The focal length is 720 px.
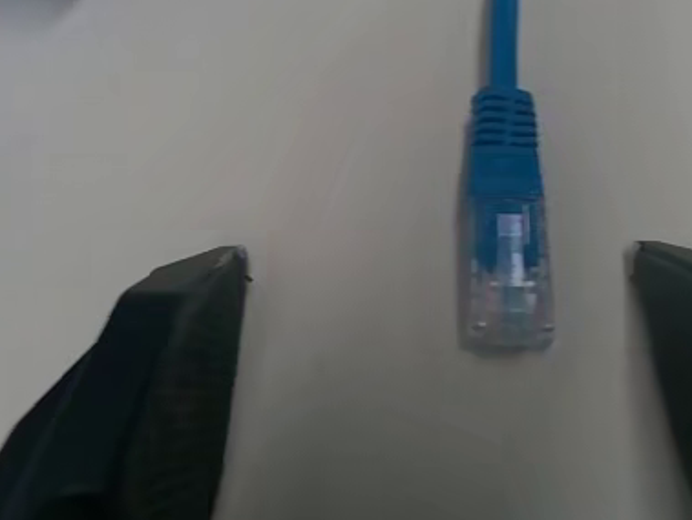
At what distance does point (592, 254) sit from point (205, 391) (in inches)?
2.17

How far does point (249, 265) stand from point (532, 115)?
47mm

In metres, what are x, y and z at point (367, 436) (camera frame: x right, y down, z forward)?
(0.003, 0.022, 0.092)

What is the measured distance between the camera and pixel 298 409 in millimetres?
94

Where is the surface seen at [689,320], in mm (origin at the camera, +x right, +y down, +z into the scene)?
(41, 7, 84)

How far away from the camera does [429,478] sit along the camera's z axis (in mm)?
89

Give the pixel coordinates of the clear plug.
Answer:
(506, 283)

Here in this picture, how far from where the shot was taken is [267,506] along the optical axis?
3.49 inches

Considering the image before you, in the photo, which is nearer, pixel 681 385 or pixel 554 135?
pixel 681 385

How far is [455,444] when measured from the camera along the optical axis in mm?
91

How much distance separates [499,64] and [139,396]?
0.249ft

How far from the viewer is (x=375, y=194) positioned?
10.7 cm

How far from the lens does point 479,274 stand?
9.7cm

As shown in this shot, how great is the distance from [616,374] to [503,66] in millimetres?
51

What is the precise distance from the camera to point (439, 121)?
0.367ft

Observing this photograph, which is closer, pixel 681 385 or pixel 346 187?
pixel 681 385

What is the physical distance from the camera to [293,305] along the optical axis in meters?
0.10
